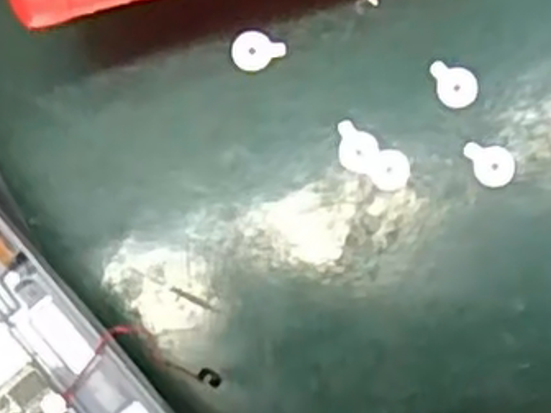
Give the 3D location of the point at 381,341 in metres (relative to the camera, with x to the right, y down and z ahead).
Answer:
(0.025, 0.032, 0.236)

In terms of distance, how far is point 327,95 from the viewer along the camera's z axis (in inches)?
9.48

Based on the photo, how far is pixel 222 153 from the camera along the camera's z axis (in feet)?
0.78

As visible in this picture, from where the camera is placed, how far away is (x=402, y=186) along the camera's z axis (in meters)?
0.24

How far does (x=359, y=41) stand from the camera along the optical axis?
0.24 m

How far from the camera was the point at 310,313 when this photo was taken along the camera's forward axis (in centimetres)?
23.4

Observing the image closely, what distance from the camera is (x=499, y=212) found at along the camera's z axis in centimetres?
23.8

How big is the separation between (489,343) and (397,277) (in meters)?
0.03

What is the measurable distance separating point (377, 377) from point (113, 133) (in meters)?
0.08

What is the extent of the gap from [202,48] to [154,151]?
27 mm

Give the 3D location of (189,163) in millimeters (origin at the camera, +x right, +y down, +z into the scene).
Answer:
(-20, -10, 238)

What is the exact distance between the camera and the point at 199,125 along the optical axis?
24.0 cm

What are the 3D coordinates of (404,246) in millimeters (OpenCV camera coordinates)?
(30, 9, 238)

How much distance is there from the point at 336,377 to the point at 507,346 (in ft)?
0.13

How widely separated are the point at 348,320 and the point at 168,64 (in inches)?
2.91

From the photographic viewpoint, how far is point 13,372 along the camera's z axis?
194mm

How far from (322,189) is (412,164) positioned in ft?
0.07

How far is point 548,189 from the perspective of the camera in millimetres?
238
